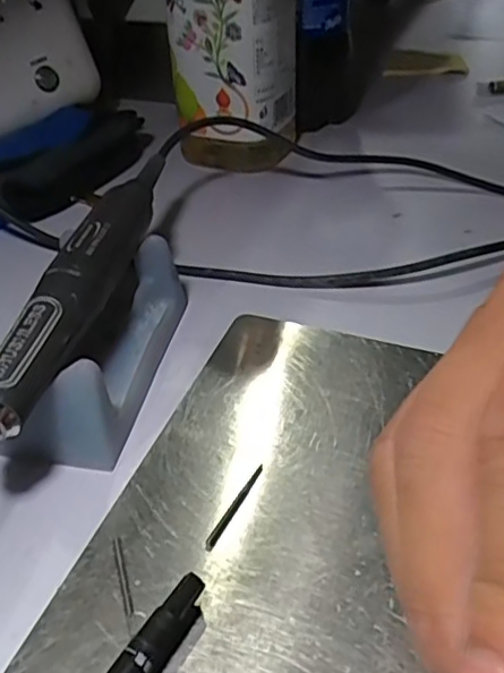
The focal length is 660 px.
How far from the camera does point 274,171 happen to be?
449 mm

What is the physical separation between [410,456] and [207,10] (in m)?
0.349

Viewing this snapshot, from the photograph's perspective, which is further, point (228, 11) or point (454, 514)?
point (228, 11)

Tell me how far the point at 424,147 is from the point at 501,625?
43.6 centimetres

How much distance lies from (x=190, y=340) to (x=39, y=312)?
85 millimetres

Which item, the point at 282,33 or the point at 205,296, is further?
the point at 282,33

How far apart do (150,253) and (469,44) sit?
65.5 cm

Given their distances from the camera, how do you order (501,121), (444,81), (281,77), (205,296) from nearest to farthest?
(205,296)
(281,77)
(501,121)
(444,81)

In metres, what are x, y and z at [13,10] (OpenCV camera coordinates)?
(-0.171, -0.232, 0.450)

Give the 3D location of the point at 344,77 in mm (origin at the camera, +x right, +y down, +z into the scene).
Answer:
(75, -209, 520)

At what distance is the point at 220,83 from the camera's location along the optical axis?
41.3 cm

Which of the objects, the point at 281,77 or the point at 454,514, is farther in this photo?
the point at 281,77

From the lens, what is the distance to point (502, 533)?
105mm

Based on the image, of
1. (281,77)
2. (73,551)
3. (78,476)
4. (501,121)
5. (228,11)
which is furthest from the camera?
(501,121)

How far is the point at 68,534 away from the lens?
0.733 feet

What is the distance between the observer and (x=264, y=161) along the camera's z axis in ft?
1.461

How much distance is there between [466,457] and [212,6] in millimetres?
354

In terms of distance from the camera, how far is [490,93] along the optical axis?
57.8 centimetres

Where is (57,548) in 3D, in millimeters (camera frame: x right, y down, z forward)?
(-65, 70, 219)

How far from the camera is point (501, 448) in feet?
0.350

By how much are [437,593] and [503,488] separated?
0.024 meters

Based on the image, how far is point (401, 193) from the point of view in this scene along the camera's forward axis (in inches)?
16.48

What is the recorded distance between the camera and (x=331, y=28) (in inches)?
18.65
